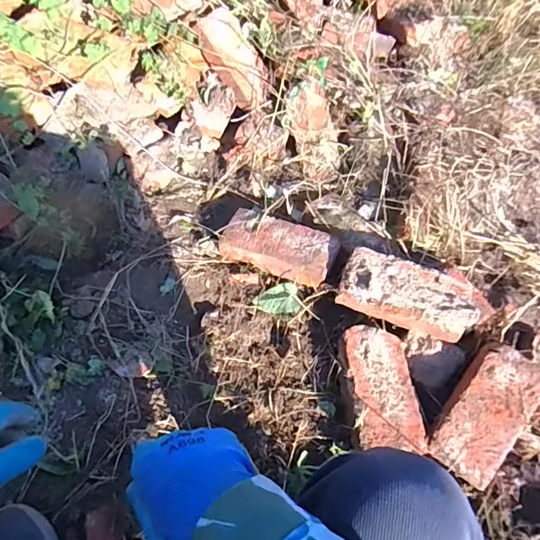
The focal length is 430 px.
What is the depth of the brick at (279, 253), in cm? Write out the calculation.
Endpoints: (224, 228), (332, 265)
Real span ~ 24.9 cm
Span in pixels = sqrt((332 - 224)**2 + (265 - 228)**2) = 114 px
Depth = focal length * real span / span in pixels = 430 * 24.9 / 114 = 93.9 cm
